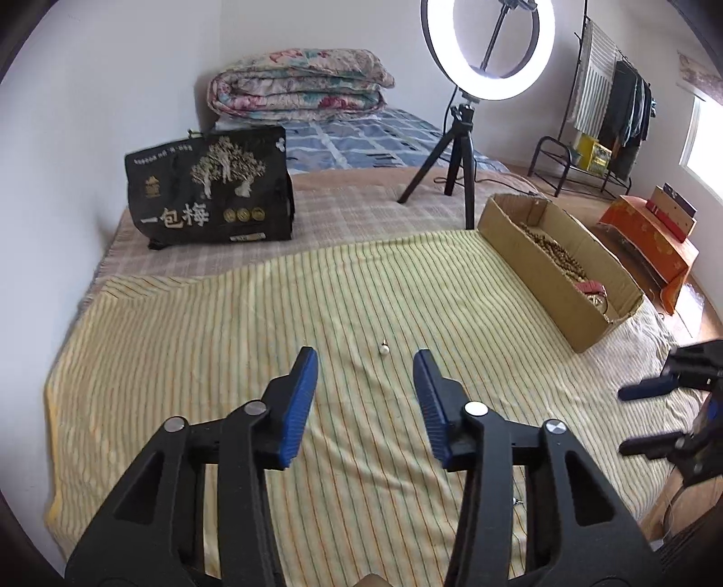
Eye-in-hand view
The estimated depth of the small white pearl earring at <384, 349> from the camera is 25 centimetres.
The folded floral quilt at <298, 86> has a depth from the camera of 85 centimetres.
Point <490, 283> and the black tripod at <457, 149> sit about 24 centimetres from each other.
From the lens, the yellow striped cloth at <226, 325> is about 25 centimetres away.
